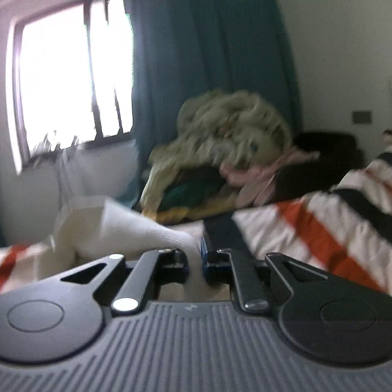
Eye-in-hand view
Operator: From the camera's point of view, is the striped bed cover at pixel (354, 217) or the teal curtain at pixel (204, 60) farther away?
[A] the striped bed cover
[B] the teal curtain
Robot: B
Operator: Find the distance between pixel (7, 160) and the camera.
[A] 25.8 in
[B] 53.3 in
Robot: B
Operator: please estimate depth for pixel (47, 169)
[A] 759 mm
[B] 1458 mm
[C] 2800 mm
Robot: B
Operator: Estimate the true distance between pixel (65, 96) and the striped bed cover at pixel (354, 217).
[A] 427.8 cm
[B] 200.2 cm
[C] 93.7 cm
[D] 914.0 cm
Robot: B
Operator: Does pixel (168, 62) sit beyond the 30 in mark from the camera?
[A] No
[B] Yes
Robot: B
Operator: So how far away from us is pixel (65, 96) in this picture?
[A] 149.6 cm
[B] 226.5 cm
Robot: A
